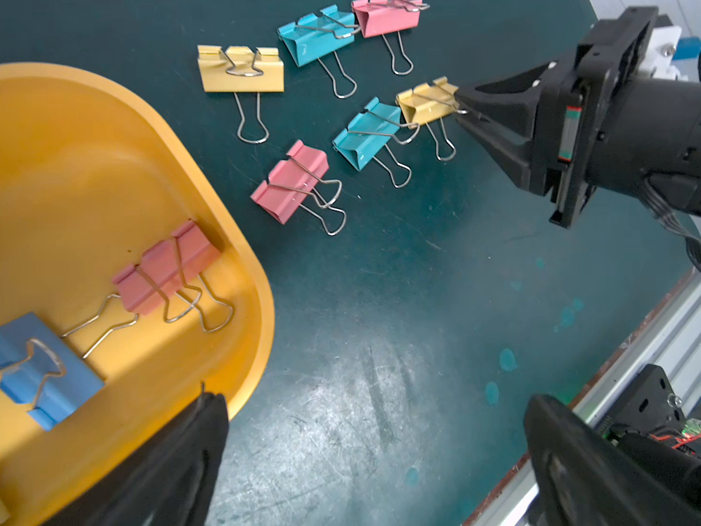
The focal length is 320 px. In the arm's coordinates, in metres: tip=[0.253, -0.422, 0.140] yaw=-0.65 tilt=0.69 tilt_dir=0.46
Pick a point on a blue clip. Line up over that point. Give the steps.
Blue clip: pixel (48, 377)
Spot straight below the gripper: (312, 340)
Error right in the picture ≈ -0.131 m
Error up in the picture ≈ -0.006 m
Picture right, in the arm's axes = (cos(yaw), sin(yaw)) = (cos(-0.65), sin(-0.65)) = (0.796, -0.605)
Picture up, in the arm's axes = (-sin(yaw), cos(yaw)) = (0.605, 0.796)
Move = error right × picture right + error up × picture up = -0.131 × (0.796, -0.605) + (-0.006) × (0.605, 0.796) = (-0.108, 0.074) m
New position = tip + move = (0.253, -0.422) + (-0.108, 0.074) = (0.145, -0.348) m
Length of the move = √((-0.108)² + 0.074²) = 0.131 m
Already lined up (within 0.02 m)? 0.131 ≥ 0.02, so no
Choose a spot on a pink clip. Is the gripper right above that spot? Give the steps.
Pink clip: pixel (386, 15)
Spot straight below the gripper: (312, 340)
Error right in the picture ≈ 0.049 m
Error up in the picture ≈ 0.225 m
Picture right, in the arm's axes = (cos(yaw), sin(yaw)) = (cos(-0.65), sin(-0.65)) = (0.796, -0.605)
Picture up, in the arm's axes = (-sin(yaw), cos(yaw)) = (0.605, 0.796)
Move = error right × picture right + error up × picture up = 0.049 × (0.796, -0.605) + 0.225 × (0.605, 0.796) = (0.175, 0.149) m
New position = tip + move = (0.253, -0.422) + (0.175, 0.149) = (0.428, -0.273) m
Length of the move = √(0.175² + 0.149²) = 0.230 m
Lined up (within 0.02 m)? 0.230 ≥ 0.02, so no
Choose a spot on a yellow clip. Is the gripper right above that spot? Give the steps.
Yellow clip: pixel (234, 70)
Spot straight below the gripper: (312, 340)
Error right in the picture ≈ -0.054 m
Error up in the picture ≈ 0.156 m
Picture right, in the arm's axes = (cos(yaw), sin(yaw)) = (cos(-0.65), sin(-0.65)) = (0.796, -0.605)
Picture up, in the arm's axes = (-sin(yaw), cos(yaw)) = (0.605, 0.796)
Move = error right × picture right + error up × picture up = -0.054 × (0.796, -0.605) + 0.156 × (0.605, 0.796) = (0.051, 0.157) m
New position = tip + move = (0.253, -0.422) + (0.051, 0.157) = (0.304, -0.265) m
Length of the move = √(0.051² + 0.157²) = 0.165 m
Lined up (within 0.02 m)? 0.165 ≥ 0.02, so no
